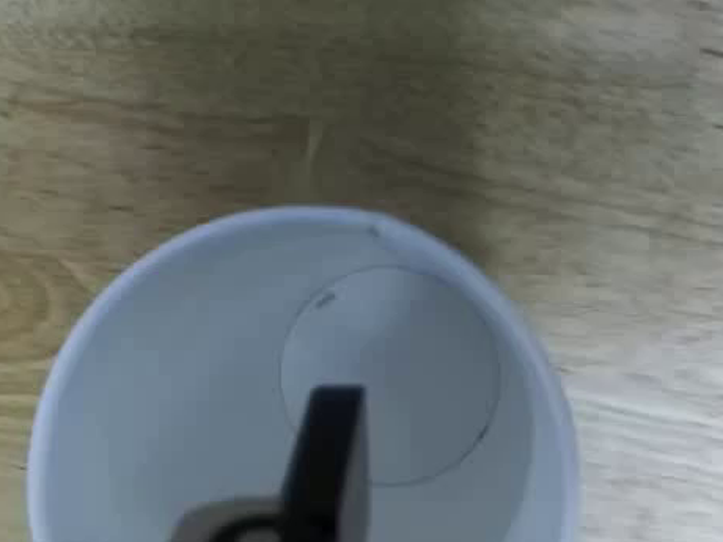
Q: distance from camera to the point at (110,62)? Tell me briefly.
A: The distance from the camera to the point at (110,62) is 32.3 cm.
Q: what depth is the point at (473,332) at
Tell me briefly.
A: The depth of the point at (473,332) is 31.2 cm.
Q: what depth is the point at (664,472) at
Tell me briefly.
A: The range from the camera to the point at (664,472) is 31.0 cm.
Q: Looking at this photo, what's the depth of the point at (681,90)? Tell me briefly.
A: Along the camera's viewing axis, the point at (681,90) is 30.3 cm out.
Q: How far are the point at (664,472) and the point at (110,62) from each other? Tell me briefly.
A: Measured point to point, the point at (664,472) and the point at (110,62) are 18.8 cm apart.
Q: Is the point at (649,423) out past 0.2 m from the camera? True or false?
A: True
